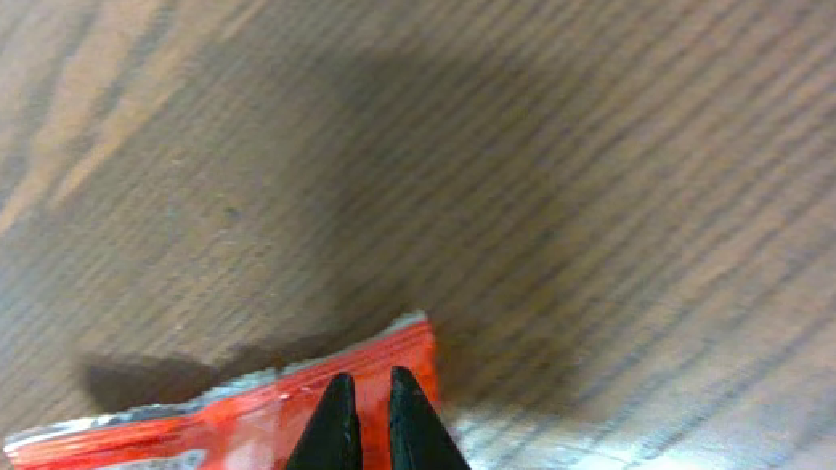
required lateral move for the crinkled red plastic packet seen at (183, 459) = left
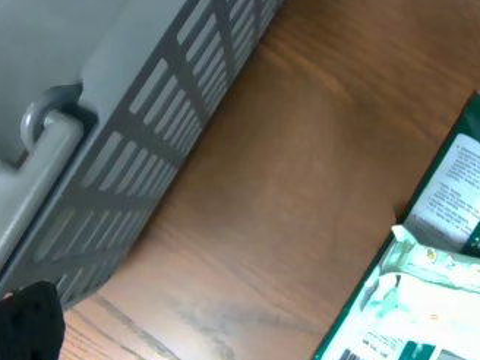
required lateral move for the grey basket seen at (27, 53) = left
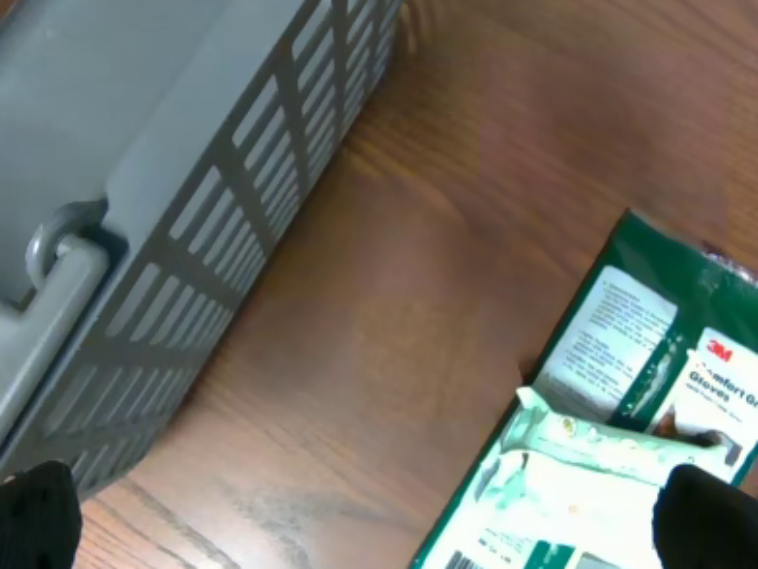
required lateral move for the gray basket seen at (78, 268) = left
